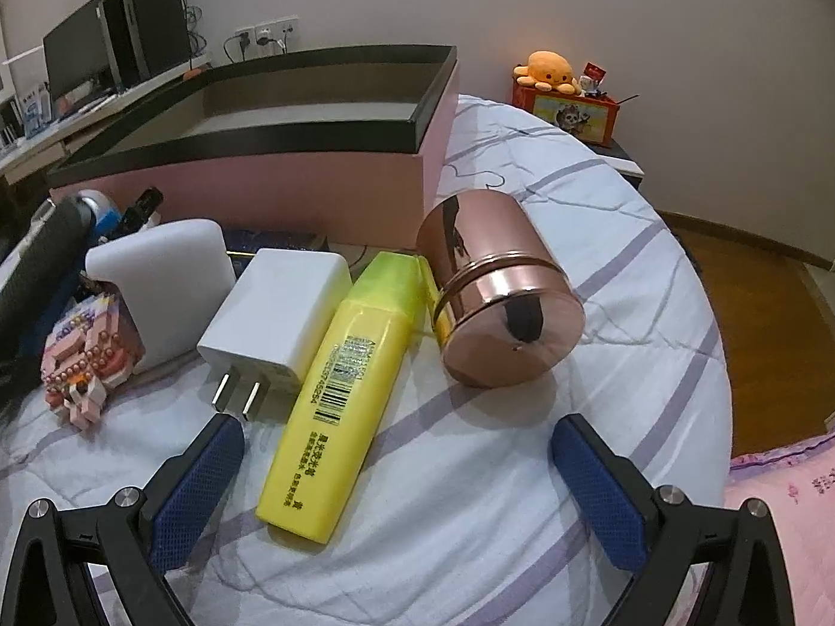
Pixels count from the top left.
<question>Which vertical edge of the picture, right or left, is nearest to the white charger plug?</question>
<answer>left</answer>
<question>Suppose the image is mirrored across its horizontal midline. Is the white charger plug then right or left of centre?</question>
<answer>left</answer>
